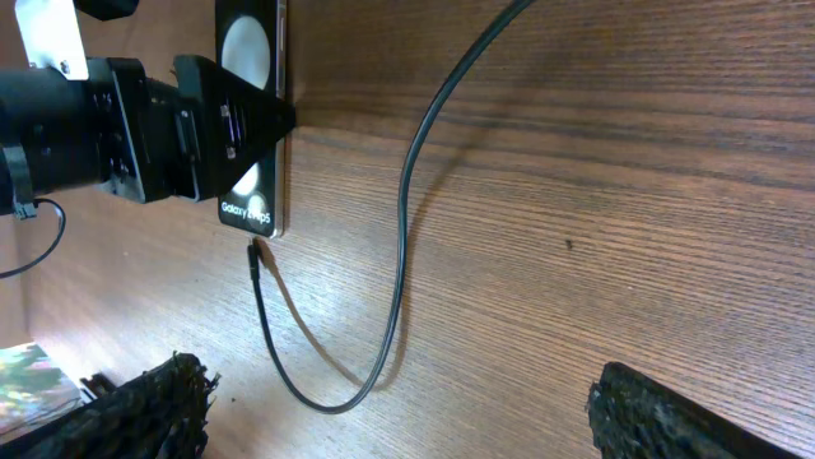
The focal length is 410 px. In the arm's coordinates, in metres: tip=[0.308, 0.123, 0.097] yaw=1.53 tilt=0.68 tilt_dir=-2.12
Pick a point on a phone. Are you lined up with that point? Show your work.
Phone: pixel (250, 19)
Where the gripper would land if lowered vertically: (544, 285)
Gap right in the picture ≈ -0.194 m
Gap up in the picture ≈ 0.149 m
Picture right, in the arm's axes = (cos(yaw), sin(yaw)) = (cos(1.53), sin(1.53)) = (0.041, 0.999)
Picture up, in the arm's axes = (-sin(yaw), cos(yaw)) = (-0.999, 0.041)
Move = gap right * picture right + gap up * picture up = -0.194 * (0.041, 0.999) + 0.149 * (-0.999, 0.041) = (-0.157, -0.188) m
New position = tip + move = (0.308, 0.123) + (-0.157, -0.188) = (0.151, -0.065) m
Distance to move = sqrt((-0.157)^2 + (-0.188)^2) = 0.245 m
Lined up (within 0.02 m)? 0.245 >= 0.02, so no
